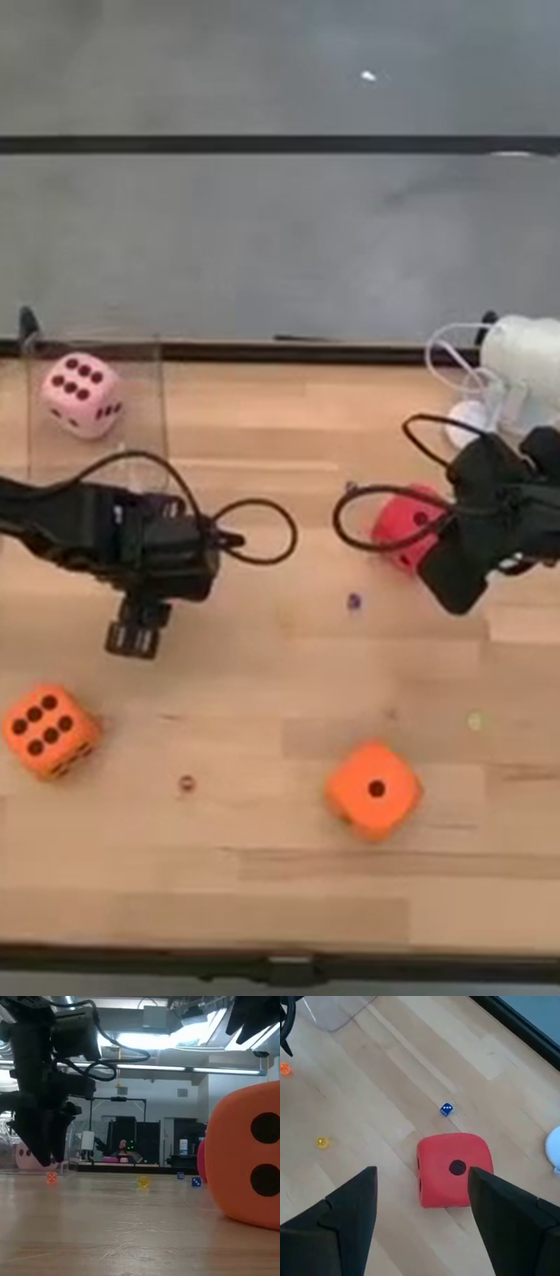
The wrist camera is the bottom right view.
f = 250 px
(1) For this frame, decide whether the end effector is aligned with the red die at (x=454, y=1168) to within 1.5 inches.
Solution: nope
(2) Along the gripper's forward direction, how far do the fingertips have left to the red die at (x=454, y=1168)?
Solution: The red die at (x=454, y=1168): 5.8 inches.
